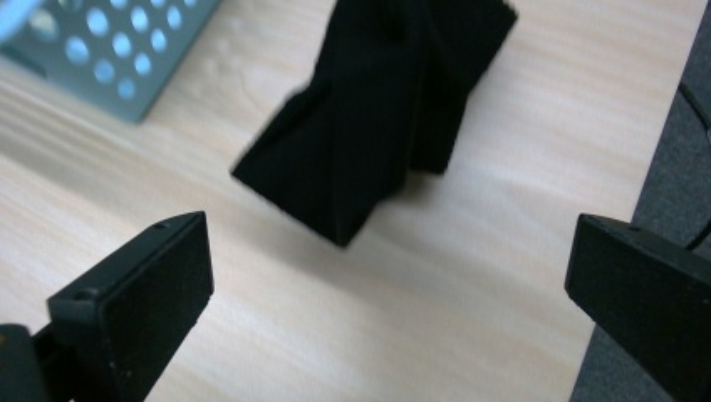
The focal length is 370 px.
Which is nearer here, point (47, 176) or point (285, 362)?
point (285, 362)

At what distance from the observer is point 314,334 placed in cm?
16.9

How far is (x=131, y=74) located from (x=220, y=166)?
61 mm

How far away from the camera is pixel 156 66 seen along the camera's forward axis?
190 mm

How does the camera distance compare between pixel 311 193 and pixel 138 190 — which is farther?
pixel 138 190

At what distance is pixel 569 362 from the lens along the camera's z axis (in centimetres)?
15.7

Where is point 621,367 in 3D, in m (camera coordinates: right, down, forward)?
(0.527, 0.331, 0.715)

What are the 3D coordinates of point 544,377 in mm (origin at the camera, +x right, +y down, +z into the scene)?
(82, 77, 157)

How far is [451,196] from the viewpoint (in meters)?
0.178

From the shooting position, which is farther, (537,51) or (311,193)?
(537,51)

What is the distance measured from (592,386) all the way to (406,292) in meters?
0.772

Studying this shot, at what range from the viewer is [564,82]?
0.612 feet

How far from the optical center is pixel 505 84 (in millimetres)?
189

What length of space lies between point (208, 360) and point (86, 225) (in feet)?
0.323

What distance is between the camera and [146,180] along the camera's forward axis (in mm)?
194

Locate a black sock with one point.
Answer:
(381, 118)

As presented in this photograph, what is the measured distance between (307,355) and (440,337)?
2.40 inches

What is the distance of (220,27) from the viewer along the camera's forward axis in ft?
0.692

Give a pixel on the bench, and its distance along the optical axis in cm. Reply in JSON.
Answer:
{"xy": [468, 293], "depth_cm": 16.8}
